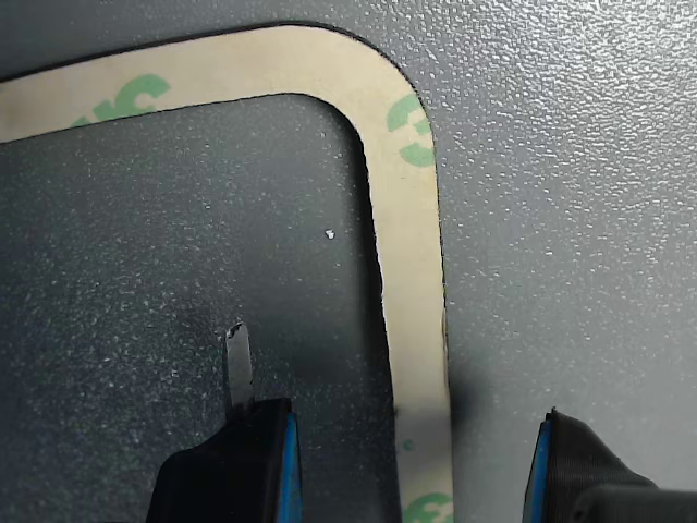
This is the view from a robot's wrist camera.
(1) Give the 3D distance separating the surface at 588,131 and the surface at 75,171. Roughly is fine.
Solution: Estimated: 3 in.
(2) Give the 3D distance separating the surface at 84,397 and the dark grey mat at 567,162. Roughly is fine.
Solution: Estimated: 4 in.
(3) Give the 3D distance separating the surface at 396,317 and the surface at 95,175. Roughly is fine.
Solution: Estimated: 2 in.
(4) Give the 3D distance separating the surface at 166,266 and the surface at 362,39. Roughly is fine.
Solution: Estimated: 2 in.
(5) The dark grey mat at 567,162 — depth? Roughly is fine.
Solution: Roughly 5 in from the viewpoint.
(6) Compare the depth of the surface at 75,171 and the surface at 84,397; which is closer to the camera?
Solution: The surface at 75,171 is nearer.
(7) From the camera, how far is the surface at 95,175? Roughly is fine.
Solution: About 5 in from the camera.
